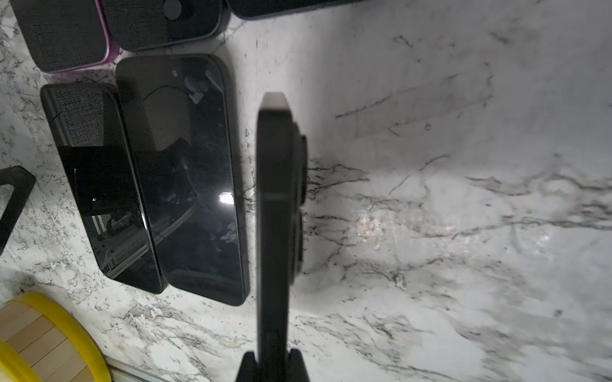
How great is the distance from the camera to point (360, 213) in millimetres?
151

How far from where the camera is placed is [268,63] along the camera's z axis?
13.7 centimetres

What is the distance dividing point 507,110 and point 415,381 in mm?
146

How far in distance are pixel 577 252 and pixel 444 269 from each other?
0.047 metres

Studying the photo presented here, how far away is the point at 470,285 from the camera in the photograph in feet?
0.486

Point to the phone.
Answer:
(271,205)

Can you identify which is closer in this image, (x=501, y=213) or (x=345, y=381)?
(x=501, y=213)

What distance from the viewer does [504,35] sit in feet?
0.371

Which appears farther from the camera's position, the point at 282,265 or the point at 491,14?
the point at 491,14

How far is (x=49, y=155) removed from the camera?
20.4 cm

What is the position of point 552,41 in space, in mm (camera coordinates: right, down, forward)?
(80, -46, 111)

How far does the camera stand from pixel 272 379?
0.072 metres

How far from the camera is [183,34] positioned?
0.136 m

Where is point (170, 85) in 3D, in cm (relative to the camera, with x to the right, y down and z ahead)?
(-7.0, -5.1, 14.4)

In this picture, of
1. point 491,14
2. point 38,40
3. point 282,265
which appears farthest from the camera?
point 38,40

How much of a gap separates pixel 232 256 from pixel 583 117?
0.543 ft

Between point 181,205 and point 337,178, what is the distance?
0.097 m

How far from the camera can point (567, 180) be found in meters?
0.123
